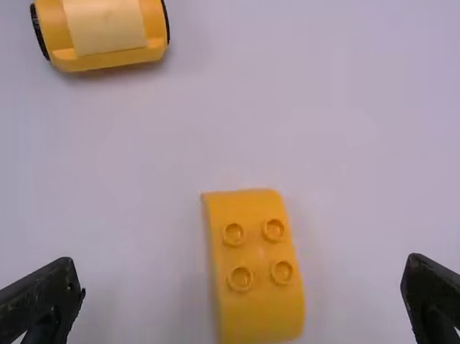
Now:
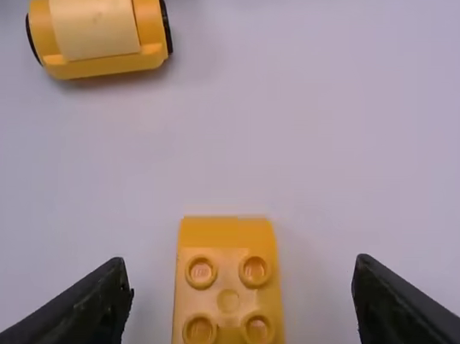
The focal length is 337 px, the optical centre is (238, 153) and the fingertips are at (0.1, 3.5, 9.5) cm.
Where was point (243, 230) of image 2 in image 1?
[260, 200]
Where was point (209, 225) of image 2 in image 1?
[232, 198]
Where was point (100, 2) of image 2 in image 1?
[110, 0]
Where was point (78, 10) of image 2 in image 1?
[90, 9]
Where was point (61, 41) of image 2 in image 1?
[76, 38]
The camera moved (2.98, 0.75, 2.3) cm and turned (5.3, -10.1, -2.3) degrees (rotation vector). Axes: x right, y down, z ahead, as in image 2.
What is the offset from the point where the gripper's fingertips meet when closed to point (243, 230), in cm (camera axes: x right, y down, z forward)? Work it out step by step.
In image 1: (260, 200)
Lens distortion: small
With the camera's turn undone = (260, 200) rotated by (-5.3, 10.1, 2.3) degrees = (319, 236)
Shift in x = 319 - 243 = 76 px
Pixels from centre = 319 - 238 = 81 px
Depth = (focal length * move right - pixels from centre * move ahead) / shift = (337 * 2.98 - 81 * 2.3) / 76 = (1004.26 - 186.3) / 76 = 817.96 / 76 = 10.8 cm
Right of the camera = (x - centre x) * depth / focal length = (243 - 238) * 10.8 / 337 = 0.2 cm
Down from the camera = (y - centre y) * depth / focal length = (230 - 153) * 10.8 / 337 = 2.5 cm
From the fingertips = (right, down, depth) - fingertips = (0.2, 2.5, 10.8) - (0.1, 3.5, 9.5) = (0.1, -1.0, 1.3) cm
Between the fingers? no
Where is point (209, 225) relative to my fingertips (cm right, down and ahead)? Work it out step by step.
In image 1: (232, 198)
Lens distortion: small
With the camera's turn undone = (232, 198) rotated by (-5.3, 10.1, 2.3) degrees = (290, 232)
Shift in x = 290 - 209 = 81 px
Pixels from centre = 290 - 238 = 52 px
Depth = (focal length * move right - pixels from centre * move ahead) / shift = (337 * 2.98 - 52 * 2.3) / 81 = (1004.26 - 119.6) / 81 = 884.66 / 81 = 10.9 cm
Right of the camera = (x - centre x) * depth / focal length = (209 - 238) * 10.9 / 337 = -0.9 cm
Down from the camera = (y - centre y) * depth / focal length = (225 - 153) * 10.9 / 337 = 2.3 cm
From the fingertips = (right, down, depth) - fingertips = (-0.9, 2.3, 10.9) - (0.1, 3.5, 9.5) = (-1.0, -1.2, 1.4) cm
Between the fingers? no
